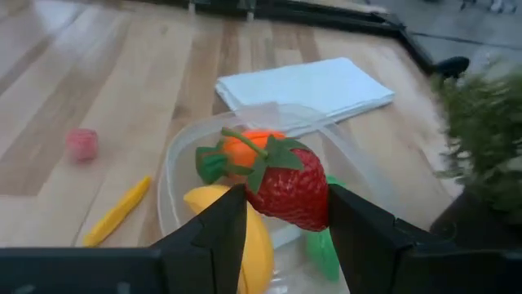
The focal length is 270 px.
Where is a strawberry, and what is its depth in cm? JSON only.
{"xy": [287, 186], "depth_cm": 9.6}
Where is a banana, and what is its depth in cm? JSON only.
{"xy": [201, 196], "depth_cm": 19.9}
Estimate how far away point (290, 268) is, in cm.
20.4
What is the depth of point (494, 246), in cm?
18.7
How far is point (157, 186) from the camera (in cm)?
23.7
